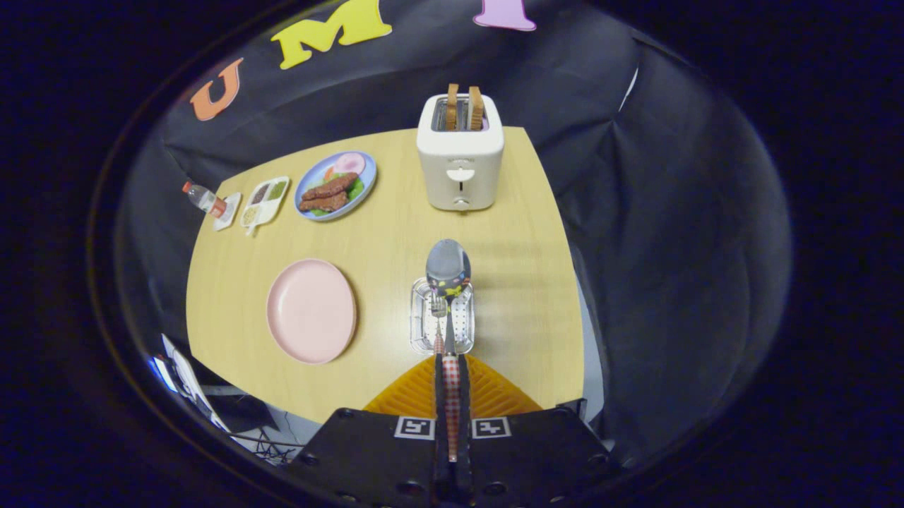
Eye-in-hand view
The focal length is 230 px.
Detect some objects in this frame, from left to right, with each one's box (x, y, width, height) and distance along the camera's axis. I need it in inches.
pink plate: [266, 259, 90, 105], 13.4 in
blue plate: [294, 150, 82, 72], 17.4 in
brown cooked meat: [298, 192, 50, 20], 15.3 in
brown cooked meat: [302, 173, 56, 27], 15.9 in
white toaster: [416, 94, 88, 117], 11.7 in
bread slice: [469, 86, 15, 45], 10.3 in

